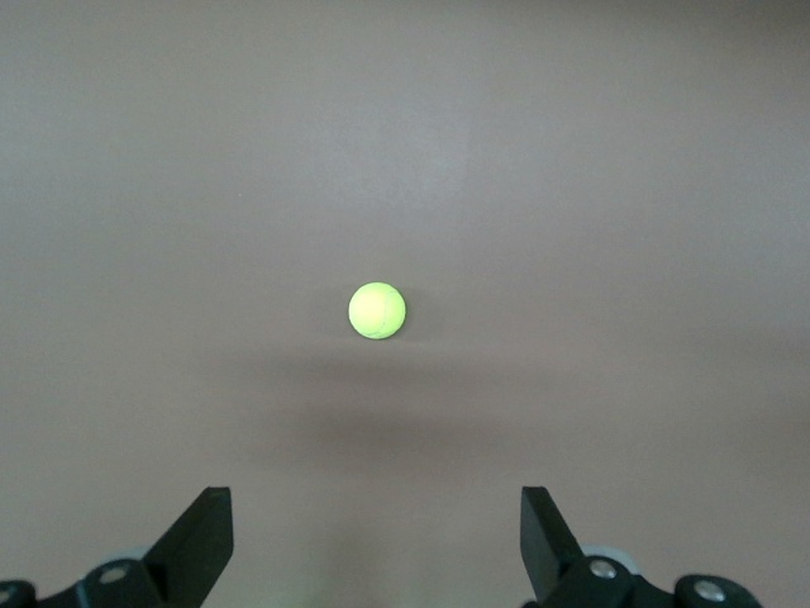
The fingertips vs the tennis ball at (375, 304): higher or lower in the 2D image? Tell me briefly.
In the 2D image, the fingertips appear lower than the tennis ball at (375, 304).
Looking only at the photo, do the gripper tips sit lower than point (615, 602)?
No.
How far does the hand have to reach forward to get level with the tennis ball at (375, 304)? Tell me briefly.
The axial distance from the jaws to the tennis ball at (375, 304) is 15.6 inches.
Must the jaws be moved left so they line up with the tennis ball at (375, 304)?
yes
